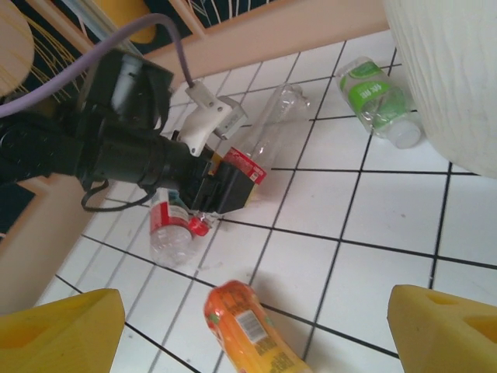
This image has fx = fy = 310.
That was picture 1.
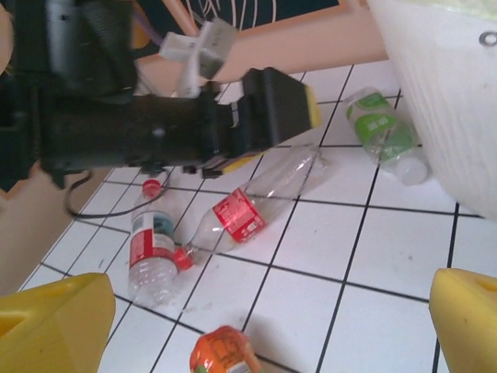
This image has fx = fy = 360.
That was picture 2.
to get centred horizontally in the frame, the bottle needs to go left.
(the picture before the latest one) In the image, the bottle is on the right.
